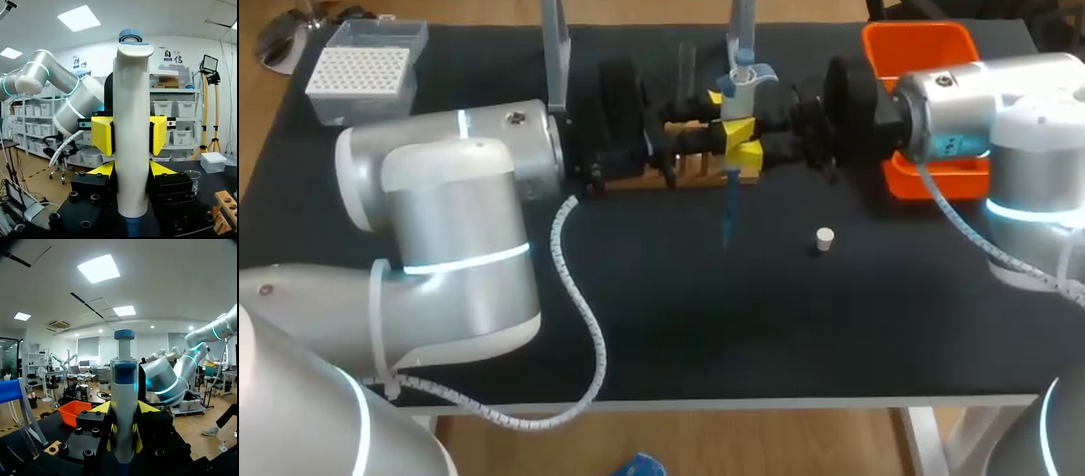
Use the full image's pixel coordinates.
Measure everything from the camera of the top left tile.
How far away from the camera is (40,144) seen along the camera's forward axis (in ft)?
8.17

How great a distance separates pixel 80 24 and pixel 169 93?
205.1cm

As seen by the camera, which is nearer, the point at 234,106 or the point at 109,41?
the point at 234,106

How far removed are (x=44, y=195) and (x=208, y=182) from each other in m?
1.75

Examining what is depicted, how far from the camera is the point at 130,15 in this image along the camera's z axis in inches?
66.02

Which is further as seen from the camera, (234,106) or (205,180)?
(234,106)

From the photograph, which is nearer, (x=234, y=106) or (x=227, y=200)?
(x=227, y=200)

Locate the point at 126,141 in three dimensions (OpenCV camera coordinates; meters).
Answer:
(0.005, 0.014, 0.078)

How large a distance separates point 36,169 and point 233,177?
8.775ft

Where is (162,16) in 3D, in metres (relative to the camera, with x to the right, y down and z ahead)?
(0.678, -1.708, 1.604)

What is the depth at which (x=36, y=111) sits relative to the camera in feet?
8.27

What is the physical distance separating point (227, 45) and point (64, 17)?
3.33 meters

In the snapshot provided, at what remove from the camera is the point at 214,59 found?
52.61 inches

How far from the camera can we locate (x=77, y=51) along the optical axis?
2.73m

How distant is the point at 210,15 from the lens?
1.22 metres

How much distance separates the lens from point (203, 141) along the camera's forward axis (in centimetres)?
153.7

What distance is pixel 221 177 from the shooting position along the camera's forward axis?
397mm

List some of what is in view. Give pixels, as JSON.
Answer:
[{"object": "rack", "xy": [233, 211]}, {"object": "clear beaker", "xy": [193, 181]}]
